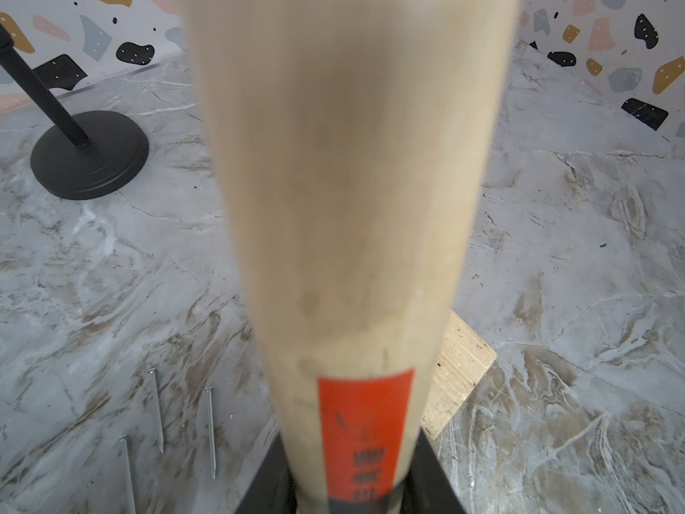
1. How far away does the surface at (680, 26) sit from the point where this was shot? (in centimetres) Round it. Leave out the unit.
39
2. What distance separates the surface at (405, 476) from the surface at (562, 409)? (in centimetres) Round it. Leave out the unit.
24
3. camera to the surface at (405, 476) distance pls
(in centimetres) Round it. Leave out the unit.
7
